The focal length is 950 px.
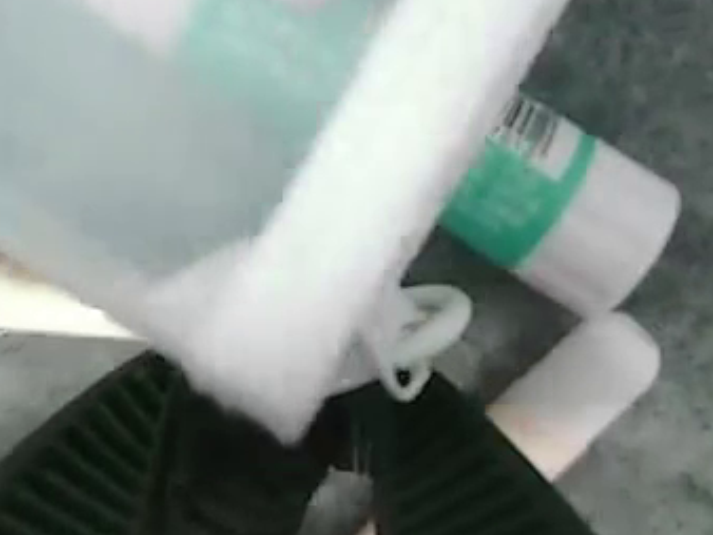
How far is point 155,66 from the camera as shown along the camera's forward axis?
13.0 cm

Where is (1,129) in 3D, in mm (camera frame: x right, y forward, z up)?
(-51, 135, 20)

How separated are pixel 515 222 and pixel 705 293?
0.034 meters

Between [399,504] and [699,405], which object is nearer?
[399,504]

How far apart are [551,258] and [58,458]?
61mm

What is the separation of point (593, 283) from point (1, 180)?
85 millimetres

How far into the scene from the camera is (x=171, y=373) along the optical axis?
0.121 m

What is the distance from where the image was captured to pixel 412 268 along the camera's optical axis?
0.447 ft

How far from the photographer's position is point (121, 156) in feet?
0.442

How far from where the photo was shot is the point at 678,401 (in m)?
0.136

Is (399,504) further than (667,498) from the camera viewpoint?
No

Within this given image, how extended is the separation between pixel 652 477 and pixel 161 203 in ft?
0.265

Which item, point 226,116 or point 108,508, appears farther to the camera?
point 226,116

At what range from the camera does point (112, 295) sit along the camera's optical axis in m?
0.139

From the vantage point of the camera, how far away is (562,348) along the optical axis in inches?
5.03

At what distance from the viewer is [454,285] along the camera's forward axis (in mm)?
135

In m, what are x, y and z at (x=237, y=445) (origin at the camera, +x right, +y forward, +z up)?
(-0.015, 0.123, -0.023)
